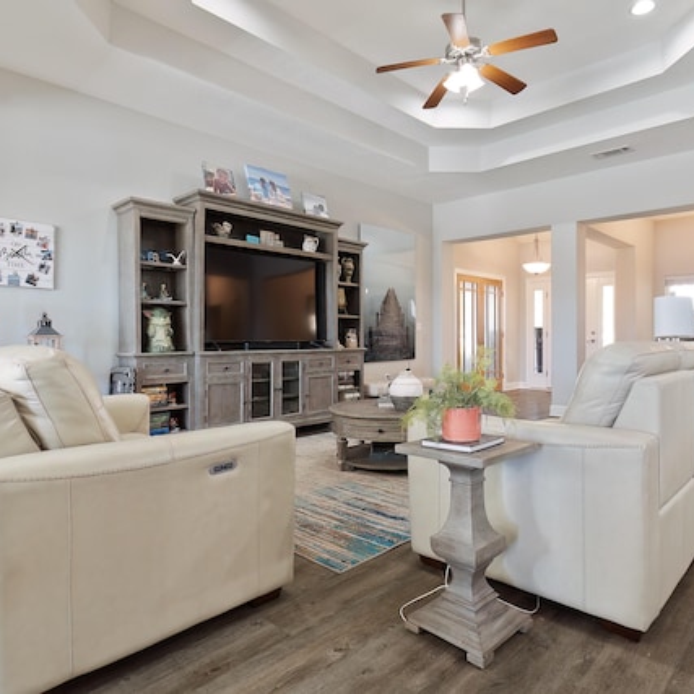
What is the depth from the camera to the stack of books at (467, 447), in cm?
168.4
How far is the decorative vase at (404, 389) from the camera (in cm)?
366.0
